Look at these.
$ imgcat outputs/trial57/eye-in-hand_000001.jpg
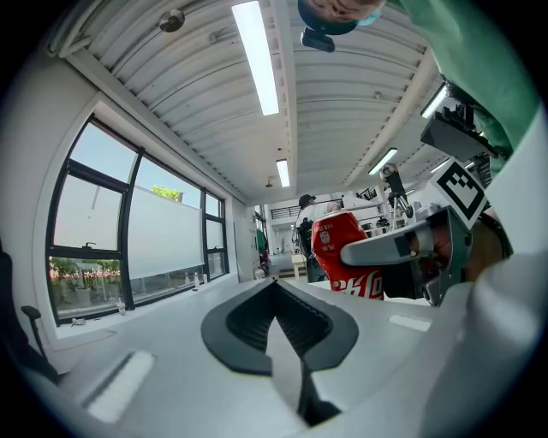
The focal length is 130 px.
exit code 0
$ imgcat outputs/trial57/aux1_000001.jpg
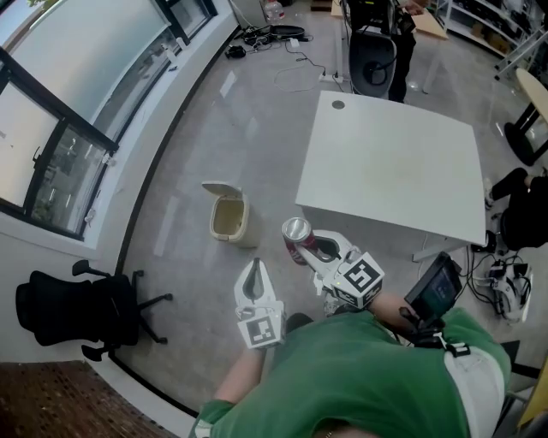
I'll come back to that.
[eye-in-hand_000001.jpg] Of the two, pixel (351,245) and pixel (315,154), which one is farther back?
pixel (315,154)
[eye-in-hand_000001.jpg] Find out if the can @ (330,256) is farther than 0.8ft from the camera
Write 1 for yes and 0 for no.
0
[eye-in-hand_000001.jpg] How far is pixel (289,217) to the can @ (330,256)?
18.7ft
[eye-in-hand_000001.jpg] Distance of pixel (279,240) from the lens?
19.6ft
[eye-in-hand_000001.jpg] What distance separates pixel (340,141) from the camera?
7.5ft
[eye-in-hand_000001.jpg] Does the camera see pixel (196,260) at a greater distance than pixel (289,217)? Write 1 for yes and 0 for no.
0
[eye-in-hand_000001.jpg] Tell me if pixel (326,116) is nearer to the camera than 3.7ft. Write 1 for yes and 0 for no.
0
